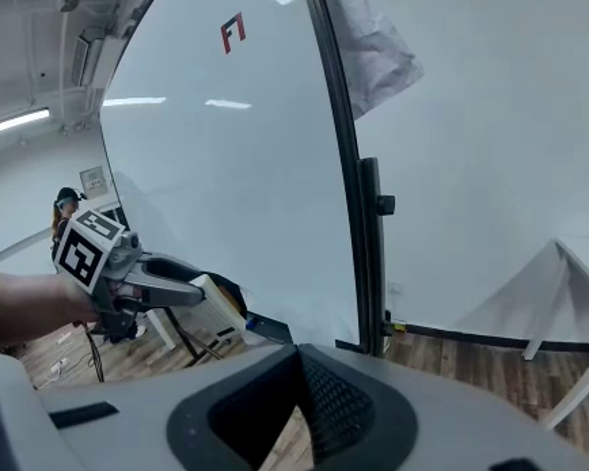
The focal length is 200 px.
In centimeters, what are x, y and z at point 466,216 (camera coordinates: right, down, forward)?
(85.0, -10.5, 84.2)

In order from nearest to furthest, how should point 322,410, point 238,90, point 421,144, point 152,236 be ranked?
point 322,410 < point 238,90 < point 152,236 < point 421,144

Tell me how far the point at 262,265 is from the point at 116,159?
93.9 cm

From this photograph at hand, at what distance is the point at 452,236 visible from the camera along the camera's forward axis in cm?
91.0

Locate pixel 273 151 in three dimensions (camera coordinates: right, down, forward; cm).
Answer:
(-3.1, -12.5, 29.2)

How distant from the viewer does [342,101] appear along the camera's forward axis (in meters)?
0.213

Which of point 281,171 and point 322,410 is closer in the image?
point 322,410

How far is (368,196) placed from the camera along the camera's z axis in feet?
0.752

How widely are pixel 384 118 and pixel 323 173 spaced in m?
0.919

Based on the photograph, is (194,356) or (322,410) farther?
(194,356)

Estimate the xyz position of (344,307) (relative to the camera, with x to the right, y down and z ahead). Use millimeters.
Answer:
(84, 121, 326)

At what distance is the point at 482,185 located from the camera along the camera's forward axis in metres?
0.752

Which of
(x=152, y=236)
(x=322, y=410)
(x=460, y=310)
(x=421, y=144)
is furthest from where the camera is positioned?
(x=460, y=310)

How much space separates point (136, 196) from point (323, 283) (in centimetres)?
82.9

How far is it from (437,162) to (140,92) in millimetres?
1197

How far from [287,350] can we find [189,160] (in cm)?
45.5

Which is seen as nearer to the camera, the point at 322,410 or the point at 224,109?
the point at 322,410

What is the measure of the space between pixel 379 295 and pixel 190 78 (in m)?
0.515

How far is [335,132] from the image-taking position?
233 mm

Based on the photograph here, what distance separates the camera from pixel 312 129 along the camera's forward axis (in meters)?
0.248

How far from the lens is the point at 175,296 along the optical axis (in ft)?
0.746

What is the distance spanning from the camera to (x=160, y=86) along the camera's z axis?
1.254 ft

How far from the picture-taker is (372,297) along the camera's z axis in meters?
0.276
